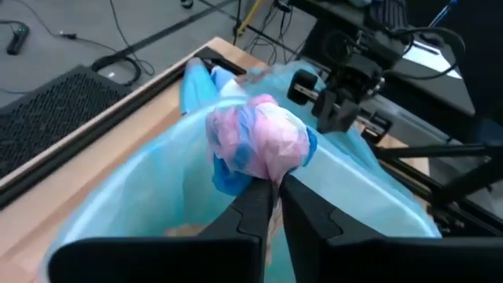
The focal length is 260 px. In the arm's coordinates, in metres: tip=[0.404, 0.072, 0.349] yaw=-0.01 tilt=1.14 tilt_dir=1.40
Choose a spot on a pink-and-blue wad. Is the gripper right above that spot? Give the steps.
Pink-and-blue wad: at (259, 145)
Where the gripper would land: (277, 188)
Error right in the picture ≈ -0.012 m
Error up in the picture ≈ 0.010 m
Picture right, in the arm's axes = (cos(yaw), sin(yaw)) = (cos(-0.01), sin(-0.01)) = (1.000, -0.010)
Picture up, in the arm's axes = (-sin(yaw), cos(yaw)) = (0.010, 1.000)
Move = error right × picture right + error up × picture up = -0.012 × (1.000, -0.010) + 0.010 × (0.010, 1.000) = (-0.012, 0.010) m
Target = tip + move = (0.404, 0.072) + (-0.012, 0.010) = (0.392, 0.082) m
Length of the move = √((-0.012)² + 0.010²) = 0.016 m
Lined up (within 0.02 m)? 0.016 < 0.02, so yes
